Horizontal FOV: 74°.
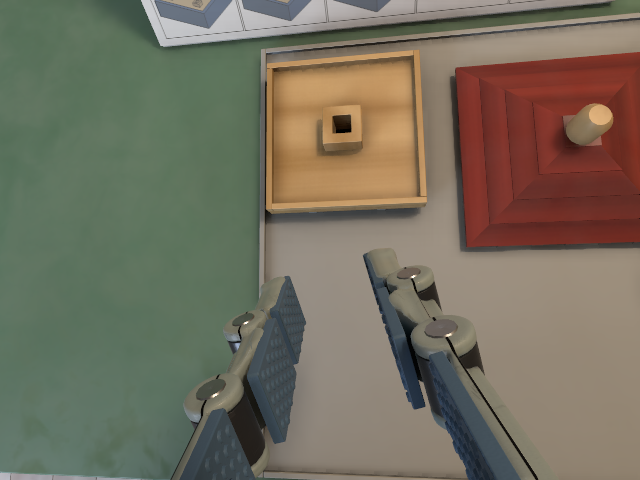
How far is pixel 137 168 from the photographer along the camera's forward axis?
418mm

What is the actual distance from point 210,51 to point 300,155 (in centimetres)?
15.8

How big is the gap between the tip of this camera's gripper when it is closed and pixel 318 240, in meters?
0.208

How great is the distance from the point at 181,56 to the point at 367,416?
0.382 m

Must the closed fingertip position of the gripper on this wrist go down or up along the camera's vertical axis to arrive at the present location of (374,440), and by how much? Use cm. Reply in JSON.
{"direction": "down", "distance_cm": 13.4}

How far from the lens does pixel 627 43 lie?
14.22 inches

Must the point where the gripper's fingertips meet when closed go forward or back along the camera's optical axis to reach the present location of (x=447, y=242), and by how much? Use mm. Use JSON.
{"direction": "forward", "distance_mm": 190}

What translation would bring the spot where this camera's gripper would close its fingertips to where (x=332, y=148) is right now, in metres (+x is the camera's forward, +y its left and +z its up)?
(0.190, -0.005, 0.104)

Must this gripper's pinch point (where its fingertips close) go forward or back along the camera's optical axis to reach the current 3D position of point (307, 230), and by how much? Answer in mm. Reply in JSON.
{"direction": "forward", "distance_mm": 209}

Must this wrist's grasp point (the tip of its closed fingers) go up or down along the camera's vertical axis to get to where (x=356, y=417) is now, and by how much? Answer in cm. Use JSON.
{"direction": "down", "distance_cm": 11.8}

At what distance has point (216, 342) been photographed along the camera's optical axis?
0.382m

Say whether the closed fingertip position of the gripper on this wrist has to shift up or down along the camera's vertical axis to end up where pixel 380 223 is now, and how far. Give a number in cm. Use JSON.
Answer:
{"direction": "up", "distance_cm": 4.2}

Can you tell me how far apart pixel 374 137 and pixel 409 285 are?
0.244 m

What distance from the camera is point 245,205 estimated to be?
39.7cm

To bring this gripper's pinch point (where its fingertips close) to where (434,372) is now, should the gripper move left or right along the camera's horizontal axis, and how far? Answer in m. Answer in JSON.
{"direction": "right", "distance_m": 0.020}

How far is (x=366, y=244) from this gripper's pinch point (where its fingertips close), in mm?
204

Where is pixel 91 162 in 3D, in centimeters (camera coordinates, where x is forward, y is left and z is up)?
(42.6, 22.8, 7.7)

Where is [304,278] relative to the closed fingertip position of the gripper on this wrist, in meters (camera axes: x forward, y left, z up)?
(0.203, 0.019, -0.006)

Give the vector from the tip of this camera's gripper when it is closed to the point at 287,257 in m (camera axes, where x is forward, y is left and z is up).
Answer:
(0.208, 0.034, 0.012)

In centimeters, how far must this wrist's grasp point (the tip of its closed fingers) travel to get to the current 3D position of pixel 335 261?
20.2
